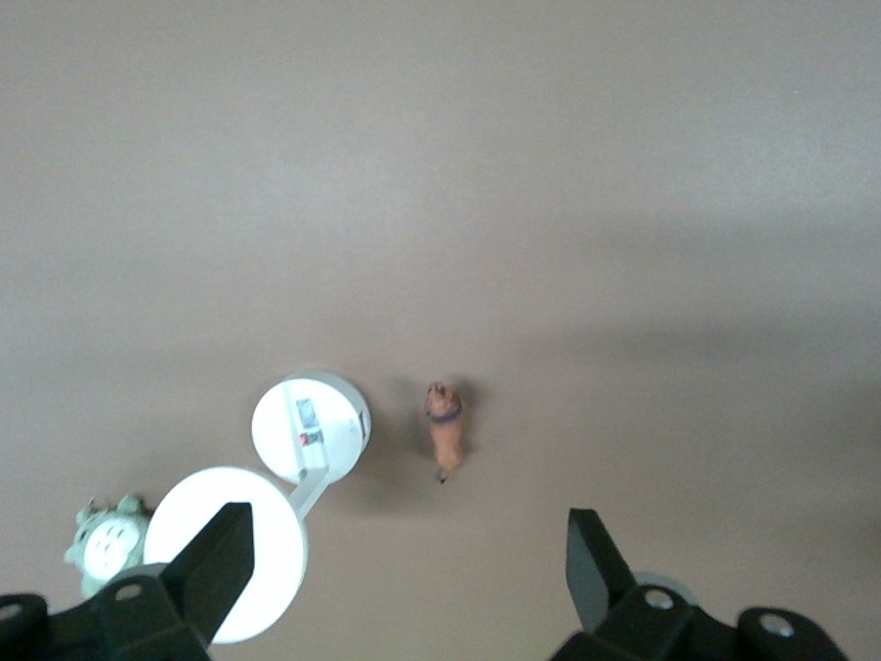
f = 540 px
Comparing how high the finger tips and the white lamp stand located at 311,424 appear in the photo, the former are lower.
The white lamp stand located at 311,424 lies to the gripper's left.
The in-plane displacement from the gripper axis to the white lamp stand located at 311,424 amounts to 128 millimetres left and 63 millimetres down.
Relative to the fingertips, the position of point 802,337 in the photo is higher.
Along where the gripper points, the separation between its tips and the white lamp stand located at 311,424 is 382 millimetres.
